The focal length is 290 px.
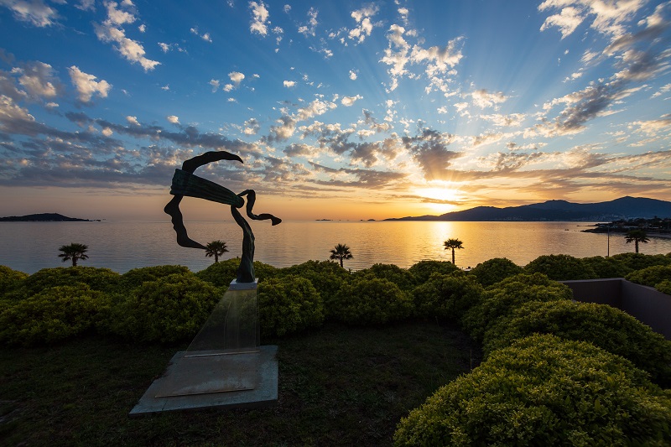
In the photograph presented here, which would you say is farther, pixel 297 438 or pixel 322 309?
pixel 322 309

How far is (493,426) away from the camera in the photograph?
281 centimetres

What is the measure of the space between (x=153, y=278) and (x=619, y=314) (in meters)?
13.4

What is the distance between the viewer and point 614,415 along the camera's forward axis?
2.66m

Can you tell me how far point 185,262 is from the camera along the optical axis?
53250 millimetres

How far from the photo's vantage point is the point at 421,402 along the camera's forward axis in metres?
5.14

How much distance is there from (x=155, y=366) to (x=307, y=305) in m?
3.87

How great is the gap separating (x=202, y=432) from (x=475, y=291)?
8.14m

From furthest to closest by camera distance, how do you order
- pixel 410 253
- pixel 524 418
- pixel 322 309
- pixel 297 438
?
pixel 410 253 → pixel 322 309 → pixel 297 438 → pixel 524 418

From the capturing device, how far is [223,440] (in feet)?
13.9

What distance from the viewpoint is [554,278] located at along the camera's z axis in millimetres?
11641

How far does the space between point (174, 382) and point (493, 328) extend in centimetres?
710

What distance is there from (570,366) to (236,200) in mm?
7079

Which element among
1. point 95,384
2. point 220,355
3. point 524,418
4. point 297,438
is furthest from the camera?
point 220,355

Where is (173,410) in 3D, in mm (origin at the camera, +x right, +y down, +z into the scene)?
(-2745, 3164, 4883)

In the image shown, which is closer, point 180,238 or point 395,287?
point 180,238

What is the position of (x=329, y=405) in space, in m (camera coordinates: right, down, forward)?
(-0.11, 3.24, 5.14)

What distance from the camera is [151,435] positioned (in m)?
4.32

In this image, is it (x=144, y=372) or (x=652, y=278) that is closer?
(x=144, y=372)

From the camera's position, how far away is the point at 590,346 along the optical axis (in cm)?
433

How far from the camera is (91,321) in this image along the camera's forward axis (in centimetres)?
796

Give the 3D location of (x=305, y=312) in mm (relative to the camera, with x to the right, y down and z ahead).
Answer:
(-861, 2572, 8352)

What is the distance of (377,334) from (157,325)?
231 inches
